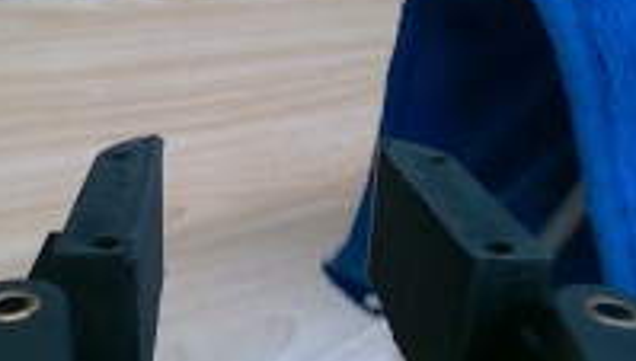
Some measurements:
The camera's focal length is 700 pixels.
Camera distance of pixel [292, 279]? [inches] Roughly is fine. Maybe 11 inches.
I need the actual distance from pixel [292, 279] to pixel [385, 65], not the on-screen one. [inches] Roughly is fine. 7 inches or so.
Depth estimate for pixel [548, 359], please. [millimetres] Depth: 73 millimetres.
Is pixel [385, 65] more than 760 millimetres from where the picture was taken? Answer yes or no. No.
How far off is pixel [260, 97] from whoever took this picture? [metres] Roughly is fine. About 0.35 metres from the camera.
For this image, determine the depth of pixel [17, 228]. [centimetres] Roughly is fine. The depth is 25 centimetres.
